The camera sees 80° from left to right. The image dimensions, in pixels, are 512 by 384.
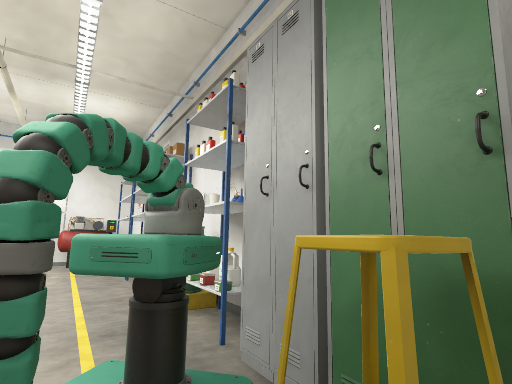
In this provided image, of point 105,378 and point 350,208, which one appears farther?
point 350,208

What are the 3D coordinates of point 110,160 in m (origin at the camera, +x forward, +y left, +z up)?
(0.642, 0.307, 0.066)

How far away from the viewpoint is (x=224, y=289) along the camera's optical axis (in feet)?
6.179

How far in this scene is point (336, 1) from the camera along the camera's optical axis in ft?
4.062

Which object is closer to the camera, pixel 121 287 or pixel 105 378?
pixel 105 378

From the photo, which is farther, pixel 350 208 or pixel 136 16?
pixel 136 16

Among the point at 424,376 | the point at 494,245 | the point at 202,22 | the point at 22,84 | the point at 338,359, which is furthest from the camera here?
the point at 22,84

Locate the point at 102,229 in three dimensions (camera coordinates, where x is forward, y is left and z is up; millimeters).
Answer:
(6918, 3486, -852)

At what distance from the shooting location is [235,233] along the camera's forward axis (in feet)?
8.973

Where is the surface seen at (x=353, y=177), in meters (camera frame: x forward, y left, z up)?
(1.077, -0.345, 0.051)

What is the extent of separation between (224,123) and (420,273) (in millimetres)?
2261

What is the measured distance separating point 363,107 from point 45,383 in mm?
1738

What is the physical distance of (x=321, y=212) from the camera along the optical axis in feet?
4.055

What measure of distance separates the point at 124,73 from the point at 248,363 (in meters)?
4.138

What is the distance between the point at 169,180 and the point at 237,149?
4.725 feet

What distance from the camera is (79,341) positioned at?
186.1cm

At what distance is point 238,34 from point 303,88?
1930 mm

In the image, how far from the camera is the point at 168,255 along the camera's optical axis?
0.693 meters

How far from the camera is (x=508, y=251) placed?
0.681m

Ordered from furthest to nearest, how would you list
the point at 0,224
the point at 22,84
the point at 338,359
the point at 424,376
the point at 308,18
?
the point at 22,84
the point at 308,18
the point at 338,359
the point at 424,376
the point at 0,224

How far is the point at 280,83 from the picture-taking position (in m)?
1.531

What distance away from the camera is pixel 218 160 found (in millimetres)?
2550

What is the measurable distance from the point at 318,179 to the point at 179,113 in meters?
3.650
